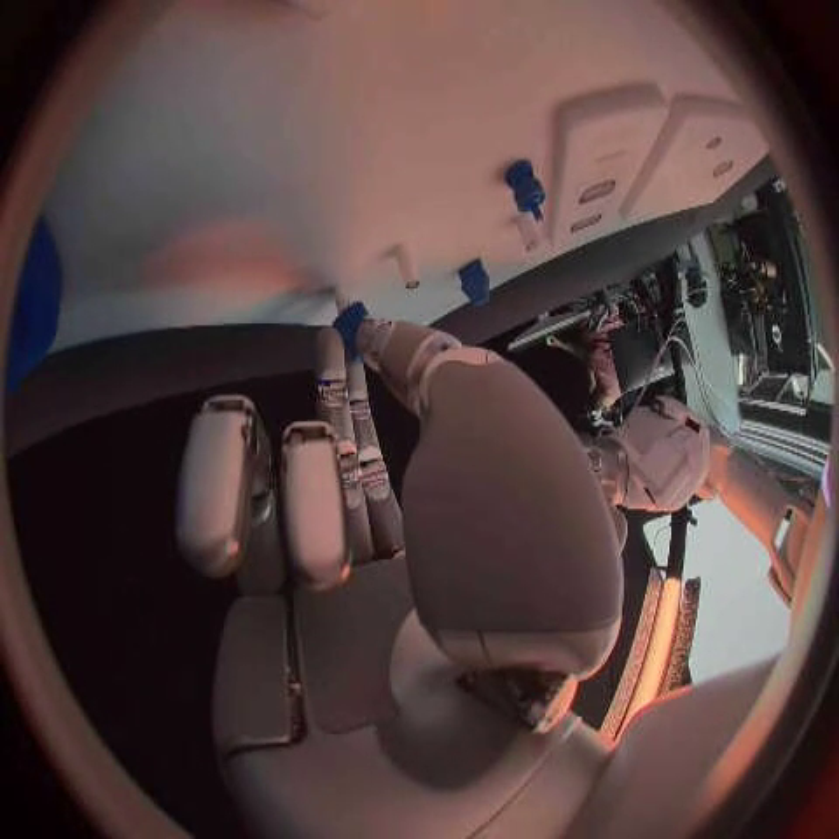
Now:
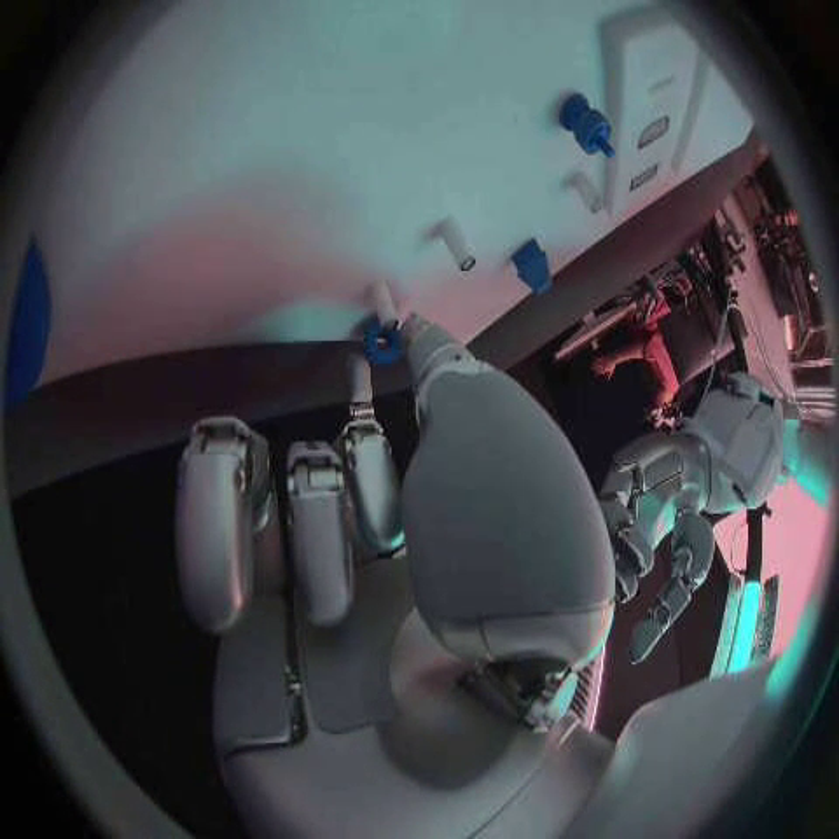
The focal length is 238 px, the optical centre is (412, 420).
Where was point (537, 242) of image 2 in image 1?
[482, 261]
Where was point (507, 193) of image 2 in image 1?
[453, 227]
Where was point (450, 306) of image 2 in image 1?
[398, 304]
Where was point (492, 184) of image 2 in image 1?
[440, 221]
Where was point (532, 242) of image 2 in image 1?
[477, 261]
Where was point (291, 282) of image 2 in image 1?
[269, 280]
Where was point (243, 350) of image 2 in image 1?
[221, 327]
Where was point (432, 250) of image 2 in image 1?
[384, 266]
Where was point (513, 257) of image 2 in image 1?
[458, 271]
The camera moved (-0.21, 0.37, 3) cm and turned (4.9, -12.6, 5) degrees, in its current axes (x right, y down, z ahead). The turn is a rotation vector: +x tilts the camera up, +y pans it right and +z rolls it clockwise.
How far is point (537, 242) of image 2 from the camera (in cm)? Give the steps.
Same point in image 1: (482, 261)
Lens distortion: too large to triangulate
Depth by eye ≈ 12.6 cm
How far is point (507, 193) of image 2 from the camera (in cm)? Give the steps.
Same point in image 1: (453, 227)
Lens distortion: too large to triangulate
Depth by eye ≈ 8.2 cm
